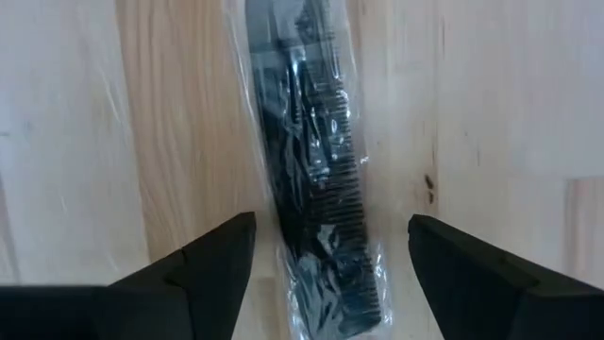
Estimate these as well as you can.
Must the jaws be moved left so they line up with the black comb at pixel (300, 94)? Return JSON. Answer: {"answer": true}
